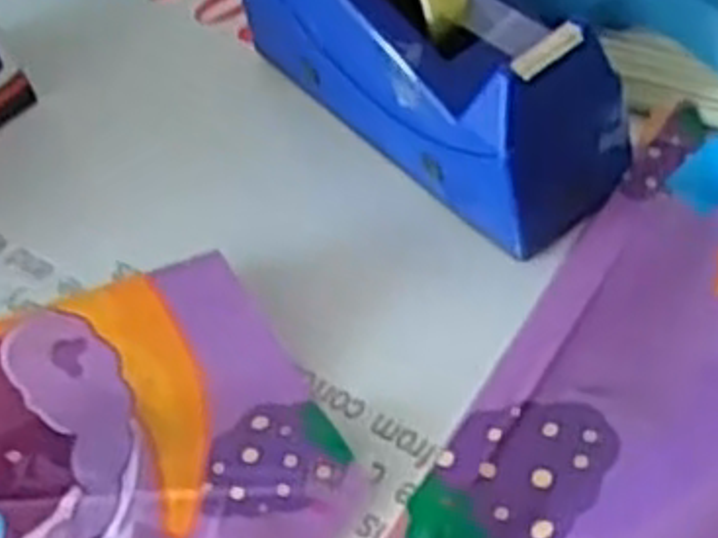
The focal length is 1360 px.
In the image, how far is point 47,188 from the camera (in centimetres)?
66.9

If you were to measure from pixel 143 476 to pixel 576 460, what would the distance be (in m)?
0.17

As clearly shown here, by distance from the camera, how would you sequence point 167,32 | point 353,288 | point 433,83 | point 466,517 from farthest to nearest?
point 167,32 → point 353,288 → point 433,83 → point 466,517

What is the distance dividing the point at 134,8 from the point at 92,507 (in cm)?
30.0

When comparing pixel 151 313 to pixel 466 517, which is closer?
pixel 466 517

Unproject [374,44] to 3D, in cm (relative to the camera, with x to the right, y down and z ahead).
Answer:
(0.7, -9.5, 57.6)

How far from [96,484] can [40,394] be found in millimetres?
50

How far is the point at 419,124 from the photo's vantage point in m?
0.57

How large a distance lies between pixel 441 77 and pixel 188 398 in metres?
0.17

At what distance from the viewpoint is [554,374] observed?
536 mm

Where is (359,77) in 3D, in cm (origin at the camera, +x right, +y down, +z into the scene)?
(0.0, -8.4, 59.9)

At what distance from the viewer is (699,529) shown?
0.48 metres

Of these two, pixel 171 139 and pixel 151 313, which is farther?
pixel 171 139

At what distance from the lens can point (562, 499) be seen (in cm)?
50.2

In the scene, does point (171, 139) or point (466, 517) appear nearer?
point (466, 517)

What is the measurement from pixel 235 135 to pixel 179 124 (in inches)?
1.13

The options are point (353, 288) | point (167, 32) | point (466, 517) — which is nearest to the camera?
point (466, 517)

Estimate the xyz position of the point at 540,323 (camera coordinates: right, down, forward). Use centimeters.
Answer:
(7.5, 2.3, 55.7)

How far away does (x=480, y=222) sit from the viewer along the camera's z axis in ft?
1.91

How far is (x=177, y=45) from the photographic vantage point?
2.359 ft

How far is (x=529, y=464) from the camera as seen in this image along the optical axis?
0.51m

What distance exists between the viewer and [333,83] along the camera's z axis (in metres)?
0.63

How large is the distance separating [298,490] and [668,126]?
234 mm
